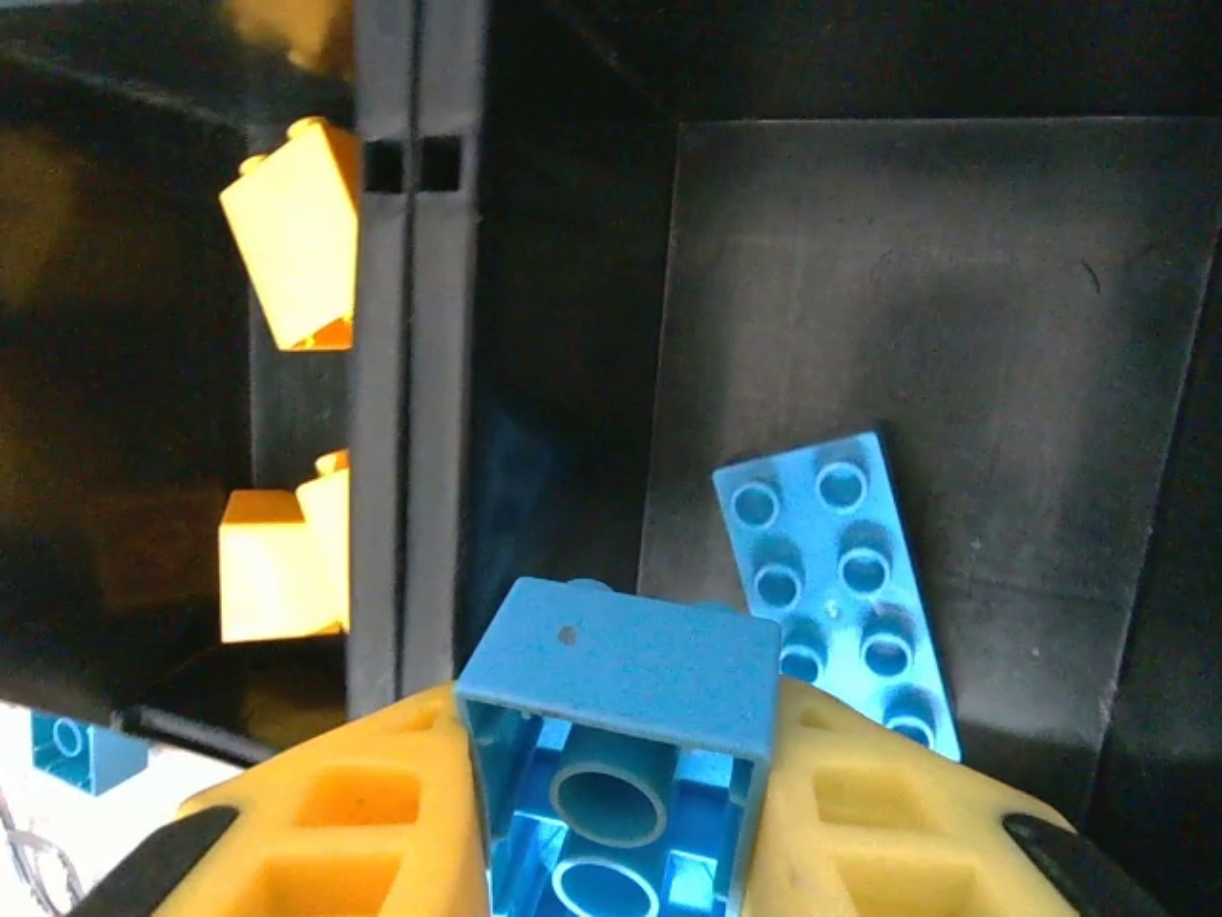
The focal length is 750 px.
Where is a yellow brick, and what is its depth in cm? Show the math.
Position in the image: (291, 209)
Edges: (287, 144), (294, 351)
Span in the image = √((294 − 287)² + (351 − 144)²) = 207 px
Real span ≈ 4.4 cm
Depth = focal length × real span ÷ span in the image = 750 × 4.4 ÷ 207 = 15.9 cm
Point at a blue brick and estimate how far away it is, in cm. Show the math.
Position in the image: (621, 711)
Edges: (472, 746), (769, 757)
Span in the image = √((769 − 472)² + (757 − 746)²) = 297 px
Real span ≈ 2.9 cm
Depth = focal length × real span ÷ span in the image = 750 × 2.9 ÷ 297 = 7.3 cm
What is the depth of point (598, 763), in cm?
7.9
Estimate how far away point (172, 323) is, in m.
0.188
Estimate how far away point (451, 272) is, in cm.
9.8
